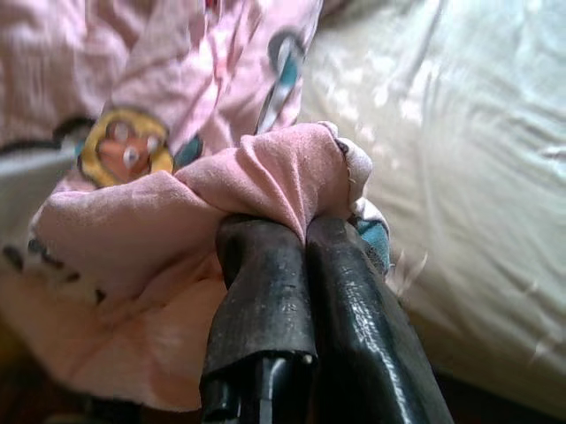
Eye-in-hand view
Depth of pixel (503, 97) from the viewer?
52.4 cm.
depth from camera for pixel (24, 252)
26.6 cm.
closer to camera: pixel (380, 153) or pixel (50, 134)?
Pixel (50, 134).
